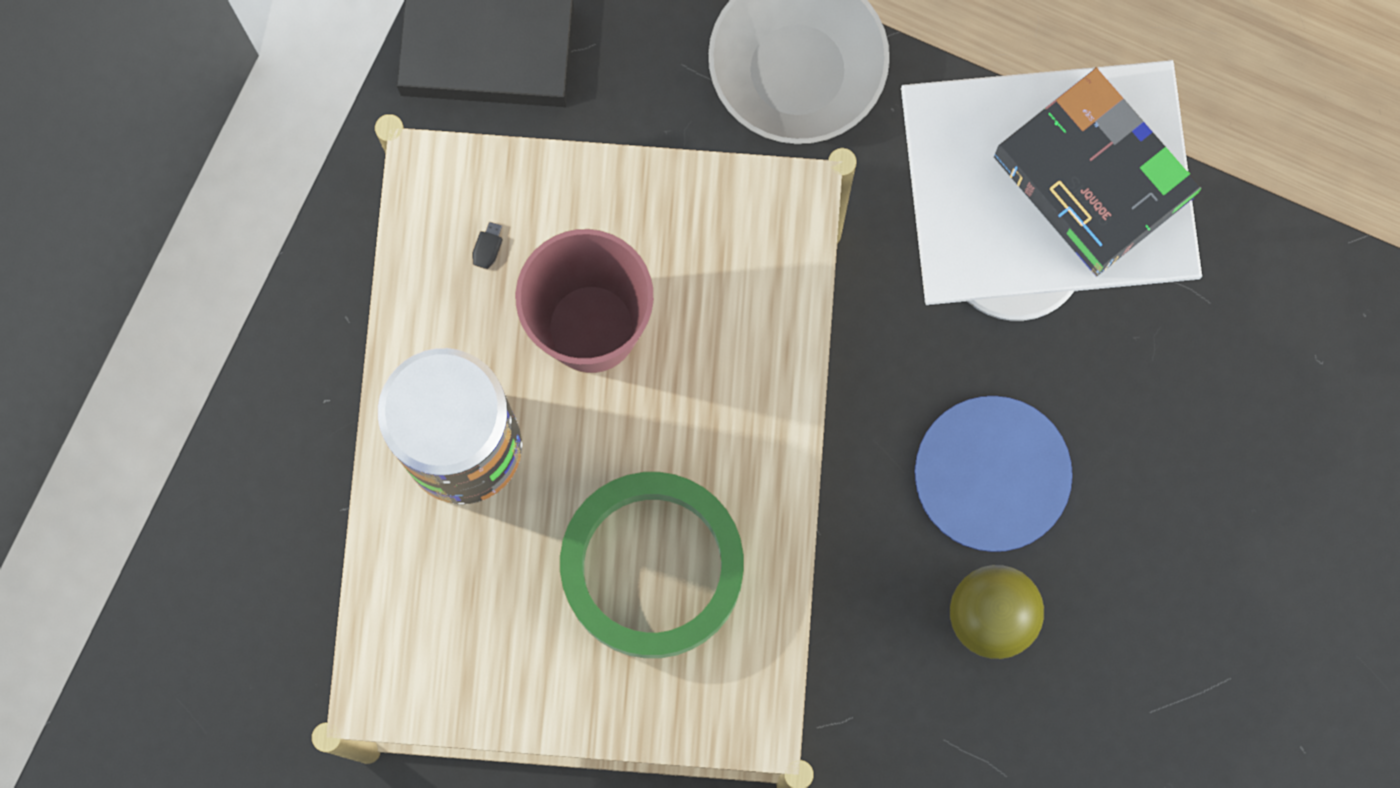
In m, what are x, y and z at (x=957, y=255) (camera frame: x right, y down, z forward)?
(0.145, -0.078, 1.477)

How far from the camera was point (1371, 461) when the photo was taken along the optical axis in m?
1.64

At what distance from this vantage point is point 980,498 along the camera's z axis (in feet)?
5.35

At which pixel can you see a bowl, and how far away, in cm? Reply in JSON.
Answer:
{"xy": [799, 65], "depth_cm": 167.9}

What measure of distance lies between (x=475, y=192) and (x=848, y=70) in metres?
0.31

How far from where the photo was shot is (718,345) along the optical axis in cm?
147.1

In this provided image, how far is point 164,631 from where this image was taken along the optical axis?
1.62 meters

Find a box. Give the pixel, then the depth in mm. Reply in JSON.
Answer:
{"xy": [1096, 171], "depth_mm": 1457}

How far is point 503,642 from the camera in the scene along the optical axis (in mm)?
1442

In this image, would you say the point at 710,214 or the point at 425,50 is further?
the point at 425,50

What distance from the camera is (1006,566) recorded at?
1.59 meters

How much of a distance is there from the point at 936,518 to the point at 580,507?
290mm

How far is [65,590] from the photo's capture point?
8.361 feet

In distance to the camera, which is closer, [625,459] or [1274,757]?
[625,459]

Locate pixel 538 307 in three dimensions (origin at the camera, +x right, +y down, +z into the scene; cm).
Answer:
(-8.9, -4.7, 143.5)

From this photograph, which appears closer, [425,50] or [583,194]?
[583,194]

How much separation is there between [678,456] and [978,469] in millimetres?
254

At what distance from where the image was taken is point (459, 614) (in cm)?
144.5

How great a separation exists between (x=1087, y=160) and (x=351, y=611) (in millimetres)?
479
